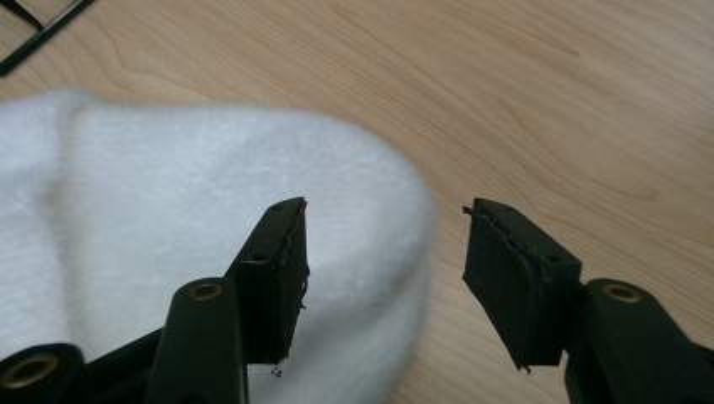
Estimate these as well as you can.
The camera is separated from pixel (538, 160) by 0.200 metres.
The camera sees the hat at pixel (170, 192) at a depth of 0.172 metres.
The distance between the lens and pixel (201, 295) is 0.067 metres.
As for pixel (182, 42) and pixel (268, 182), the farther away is pixel (182, 42).
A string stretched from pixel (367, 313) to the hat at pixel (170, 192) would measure 0.108 metres.
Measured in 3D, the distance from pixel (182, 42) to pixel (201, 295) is 0.197 metres.
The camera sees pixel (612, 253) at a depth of 0.187 metres.
